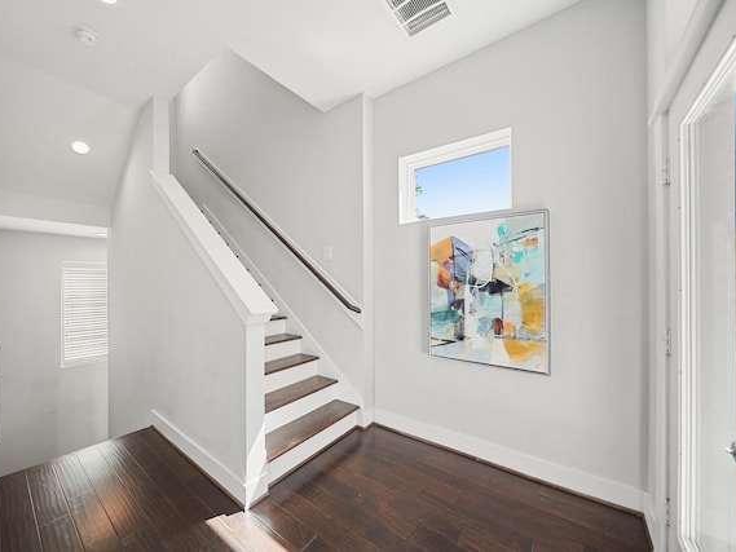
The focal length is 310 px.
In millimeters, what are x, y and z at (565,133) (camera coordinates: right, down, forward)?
(1139, -822, 1872)

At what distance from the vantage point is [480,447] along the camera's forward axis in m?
2.16

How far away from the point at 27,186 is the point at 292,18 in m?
2.95

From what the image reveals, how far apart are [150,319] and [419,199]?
244 cm

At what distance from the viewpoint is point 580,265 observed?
72.2 inches

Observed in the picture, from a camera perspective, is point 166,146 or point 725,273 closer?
point 725,273

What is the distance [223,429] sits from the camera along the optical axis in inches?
71.5

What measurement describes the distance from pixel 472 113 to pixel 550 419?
80.0 inches

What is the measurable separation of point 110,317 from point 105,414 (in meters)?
2.18

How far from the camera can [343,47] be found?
209 centimetres

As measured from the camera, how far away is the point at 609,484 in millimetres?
1758

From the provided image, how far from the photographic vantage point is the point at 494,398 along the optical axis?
6.93ft

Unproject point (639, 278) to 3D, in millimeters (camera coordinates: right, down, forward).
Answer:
(1398, 15, 1688)

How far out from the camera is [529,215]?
1943mm

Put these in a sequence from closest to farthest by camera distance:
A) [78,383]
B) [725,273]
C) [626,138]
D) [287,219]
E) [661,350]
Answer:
[725,273]
[661,350]
[626,138]
[287,219]
[78,383]

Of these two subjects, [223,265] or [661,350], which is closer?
[661,350]

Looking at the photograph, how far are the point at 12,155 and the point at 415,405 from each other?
393 centimetres

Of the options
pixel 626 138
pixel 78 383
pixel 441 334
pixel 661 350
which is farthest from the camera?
pixel 78 383

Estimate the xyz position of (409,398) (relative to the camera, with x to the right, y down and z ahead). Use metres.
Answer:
(0.32, 0.97, 2.48)

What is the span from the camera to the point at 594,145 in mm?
1795

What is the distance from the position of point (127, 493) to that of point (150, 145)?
2570 millimetres

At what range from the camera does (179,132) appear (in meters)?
4.67

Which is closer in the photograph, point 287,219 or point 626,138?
point 626,138
